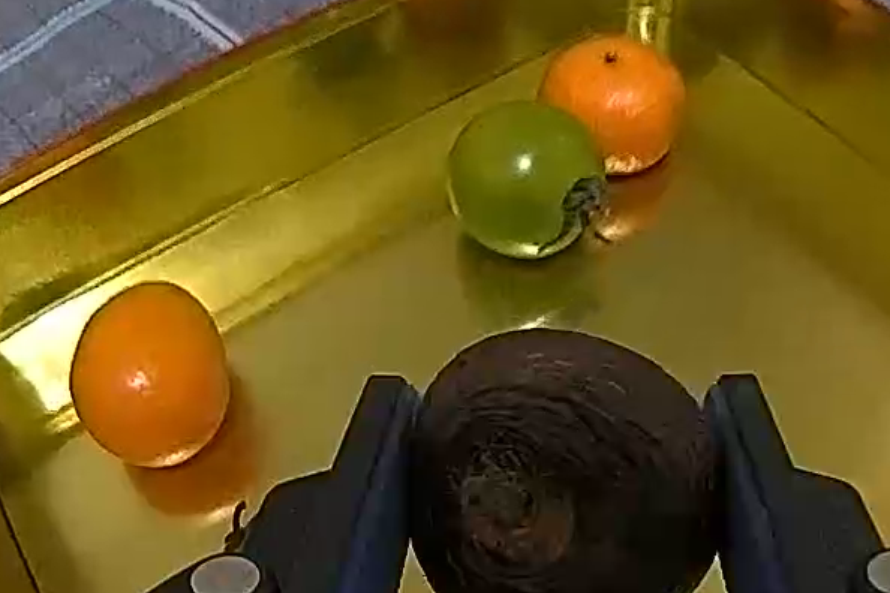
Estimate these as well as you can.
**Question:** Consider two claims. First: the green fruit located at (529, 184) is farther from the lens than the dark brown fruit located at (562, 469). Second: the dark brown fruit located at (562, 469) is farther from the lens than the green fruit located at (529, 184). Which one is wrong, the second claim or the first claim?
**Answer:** The second claim.

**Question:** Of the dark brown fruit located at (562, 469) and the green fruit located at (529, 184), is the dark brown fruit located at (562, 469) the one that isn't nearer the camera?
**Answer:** No.

